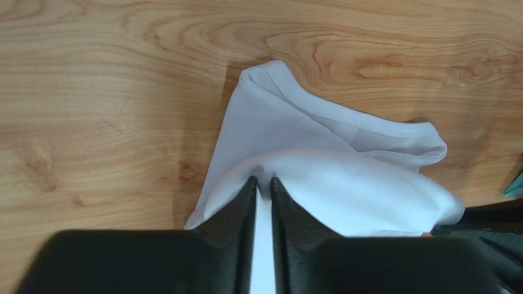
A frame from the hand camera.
What lateral correction lines the TCP up with the white cloth near 369,197?
(a) 0.07 meters to the left
(b) 0.07 meters to the right
b
